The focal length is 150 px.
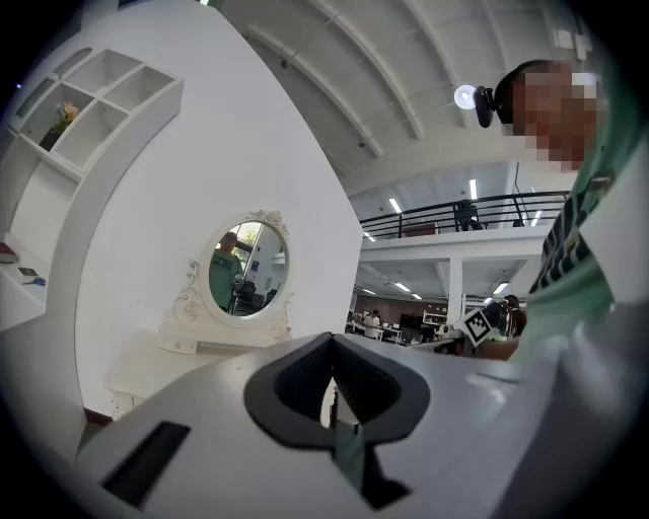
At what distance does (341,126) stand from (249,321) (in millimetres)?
6115

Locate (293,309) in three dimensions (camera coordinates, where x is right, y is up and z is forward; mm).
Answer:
(-231, -353, 1020)

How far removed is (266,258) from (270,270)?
3.06 inches

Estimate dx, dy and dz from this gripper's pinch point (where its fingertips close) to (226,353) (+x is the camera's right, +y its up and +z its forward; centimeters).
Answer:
(-52.4, -43.4, 52.3)

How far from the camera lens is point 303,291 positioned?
109.5 centimetres

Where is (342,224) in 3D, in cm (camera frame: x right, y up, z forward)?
(15.1, 34.1, 149.2)

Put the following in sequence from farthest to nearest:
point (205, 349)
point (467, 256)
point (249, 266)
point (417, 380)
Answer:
point (467, 256), point (249, 266), point (205, 349), point (417, 380)

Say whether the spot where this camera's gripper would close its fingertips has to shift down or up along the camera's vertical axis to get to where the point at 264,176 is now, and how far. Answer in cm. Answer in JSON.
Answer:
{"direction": "up", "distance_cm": 60.1}

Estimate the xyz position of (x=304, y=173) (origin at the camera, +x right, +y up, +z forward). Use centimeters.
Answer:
(-18.4, 70.5, 116.6)

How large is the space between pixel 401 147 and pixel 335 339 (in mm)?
6396

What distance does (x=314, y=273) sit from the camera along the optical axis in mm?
1188

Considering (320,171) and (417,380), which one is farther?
(320,171)

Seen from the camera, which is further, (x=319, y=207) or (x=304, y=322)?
(x=319, y=207)

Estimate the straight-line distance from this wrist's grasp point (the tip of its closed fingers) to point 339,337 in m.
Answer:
0.010

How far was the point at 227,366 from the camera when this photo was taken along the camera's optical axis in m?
0.060

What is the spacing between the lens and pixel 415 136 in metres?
3.882

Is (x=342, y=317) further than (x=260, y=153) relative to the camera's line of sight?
Yes

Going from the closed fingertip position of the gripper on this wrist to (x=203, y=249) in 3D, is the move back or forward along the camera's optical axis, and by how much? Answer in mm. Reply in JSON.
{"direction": "forward", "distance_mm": 540}

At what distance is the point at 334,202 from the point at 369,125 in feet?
16.257

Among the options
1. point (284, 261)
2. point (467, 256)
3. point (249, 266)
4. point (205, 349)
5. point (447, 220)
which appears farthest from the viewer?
point (447, 220)

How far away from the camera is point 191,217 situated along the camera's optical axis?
61.7 cm

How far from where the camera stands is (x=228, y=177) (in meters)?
0.749

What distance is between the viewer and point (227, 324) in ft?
2.338

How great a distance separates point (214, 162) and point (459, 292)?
11.551 feet

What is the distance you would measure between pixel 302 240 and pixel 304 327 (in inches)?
25.75

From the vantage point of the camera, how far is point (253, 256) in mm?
889

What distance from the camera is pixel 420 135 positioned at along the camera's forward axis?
3.799 metres
